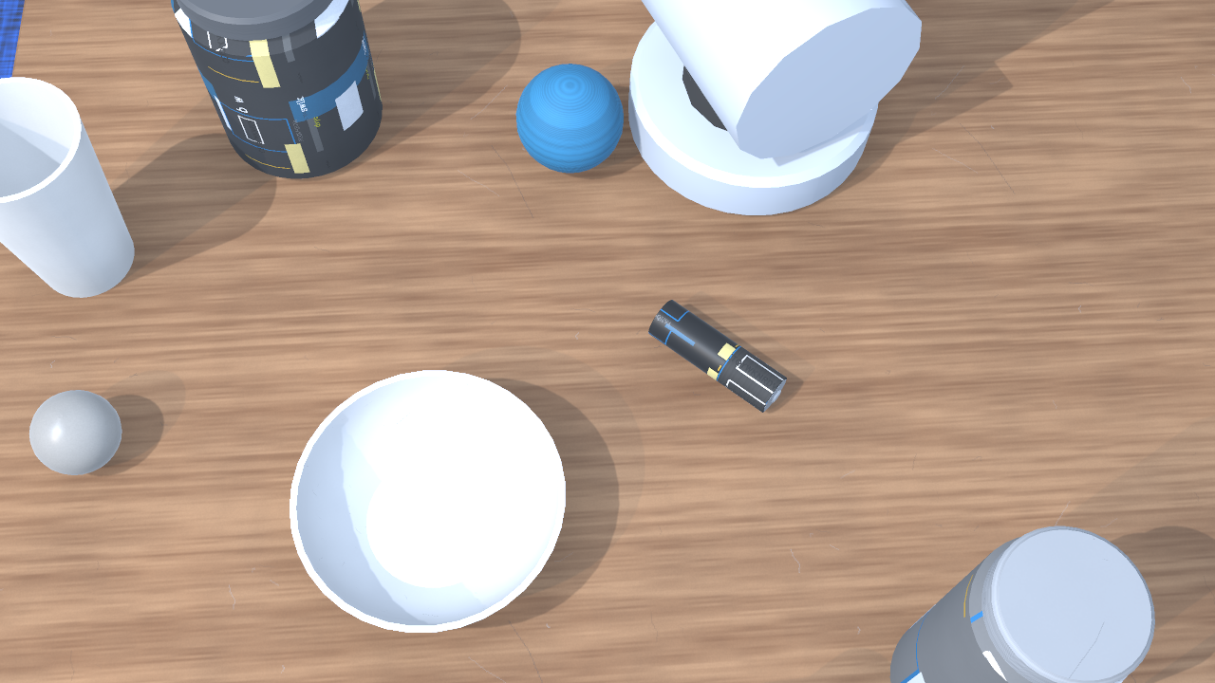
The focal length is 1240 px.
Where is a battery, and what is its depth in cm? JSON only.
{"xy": [717, 356], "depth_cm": 60.8}
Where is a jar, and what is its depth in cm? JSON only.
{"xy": [1035, 617], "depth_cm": 42.4}
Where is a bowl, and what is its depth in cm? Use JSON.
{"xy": [427, 501], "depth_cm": 58.9}
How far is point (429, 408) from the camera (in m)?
0.592
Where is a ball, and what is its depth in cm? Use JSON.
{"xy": [75, 432], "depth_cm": 56.4}
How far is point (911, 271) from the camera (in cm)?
65.3
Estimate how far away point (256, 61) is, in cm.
57.3
